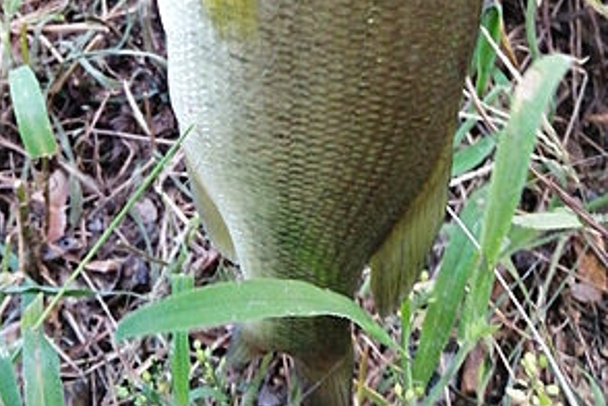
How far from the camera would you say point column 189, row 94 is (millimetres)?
I'd estimate 352 millimetres.
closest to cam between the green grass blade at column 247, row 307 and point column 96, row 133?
It's the green grass blade at column 247, row 307.
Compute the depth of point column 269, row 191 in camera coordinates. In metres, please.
The camera is 0.353 metres from point column 269, row 191.
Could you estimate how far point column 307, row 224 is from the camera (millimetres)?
Point column 307, row 224 sits about 358 millimetres away.
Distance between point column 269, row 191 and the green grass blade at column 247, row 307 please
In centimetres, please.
Roughly 3.2 centimetres in a straight line.
